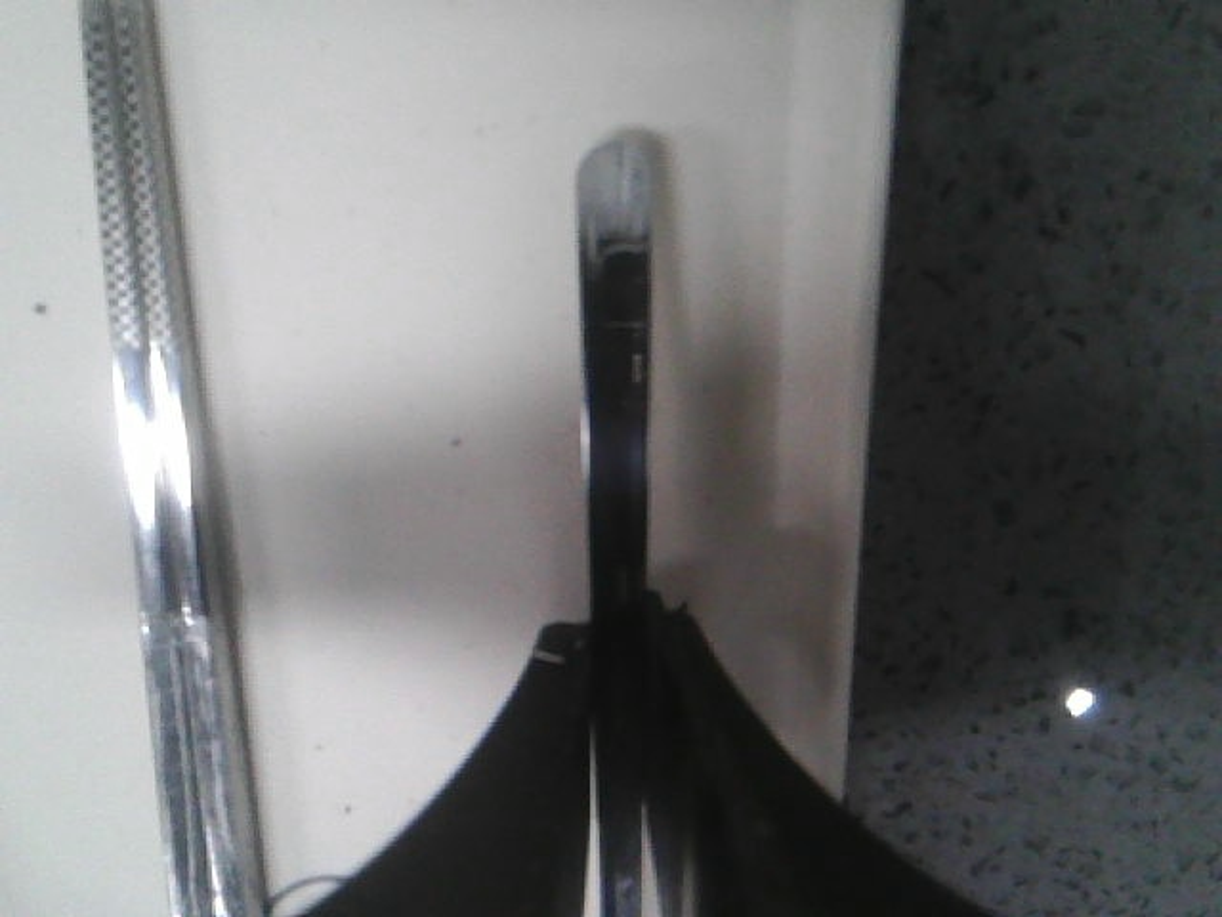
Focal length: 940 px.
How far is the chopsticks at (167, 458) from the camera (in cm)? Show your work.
Actual span ~ 1.1 cm
Edge pixels: (124, 463), (213, 454)
Span in the image = sqrt((213 - 124)**2 + (463 - 454)**2) = 89 px
Distance = focal length * actual span / span in the image = 940 * 1.1 / 89 = 11.6 cm
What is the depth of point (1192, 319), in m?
0.121
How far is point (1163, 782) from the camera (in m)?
0.141
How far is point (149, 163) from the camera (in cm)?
11.4
